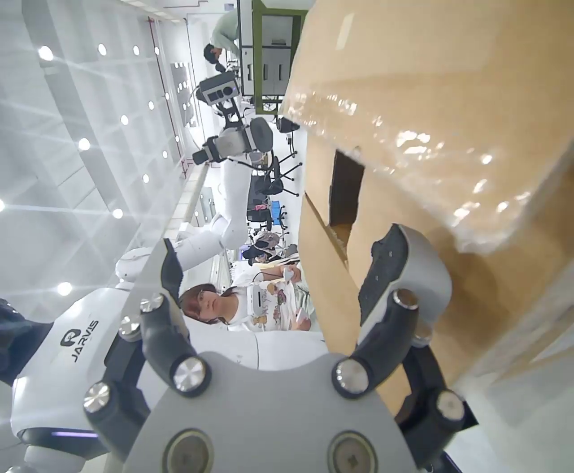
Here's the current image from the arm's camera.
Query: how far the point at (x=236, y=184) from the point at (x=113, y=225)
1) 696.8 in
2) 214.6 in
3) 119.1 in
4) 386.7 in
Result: 2
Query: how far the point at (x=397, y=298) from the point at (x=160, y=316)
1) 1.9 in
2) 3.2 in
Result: 2
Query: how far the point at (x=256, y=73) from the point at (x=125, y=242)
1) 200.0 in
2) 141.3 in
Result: 1
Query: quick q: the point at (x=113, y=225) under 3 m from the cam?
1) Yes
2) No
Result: 2
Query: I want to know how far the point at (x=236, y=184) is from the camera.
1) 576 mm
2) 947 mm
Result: 1
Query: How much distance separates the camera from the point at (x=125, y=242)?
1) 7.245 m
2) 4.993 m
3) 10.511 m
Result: 2
